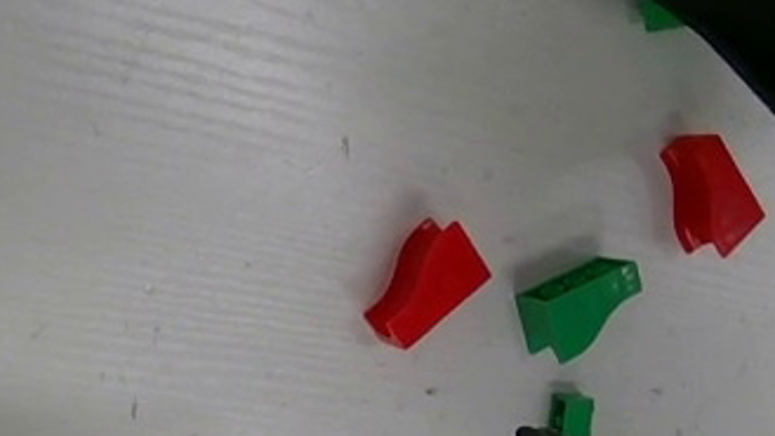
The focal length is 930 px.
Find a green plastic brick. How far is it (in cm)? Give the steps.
Position in the image: (561, 316)
Edge pixels: (526, 336), (639, 283)
Span in pixels = √((639 − 526)² + (336 − 283)²) = 125 px
Real span ≈ 3.5 cm
Depth = focal length × real span ÷ span in pixels = 930 × 3.5 ÷ 125 = 26.0 cm
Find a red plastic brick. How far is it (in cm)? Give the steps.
Position in the image: (441, 269)
Edge pixels: (372, 324), (470, 239)
Span in pixels = √((470 − 372)² + (324 − 239)²) = 130 px
Real span ≈ 3.4 cm
Depth = focal length × real span ÷ span in pixels = 930 × 3.4 ÷ 130 = 24.3 cm
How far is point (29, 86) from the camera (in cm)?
21.4
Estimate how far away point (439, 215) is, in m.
0.255
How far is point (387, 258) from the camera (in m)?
0.252
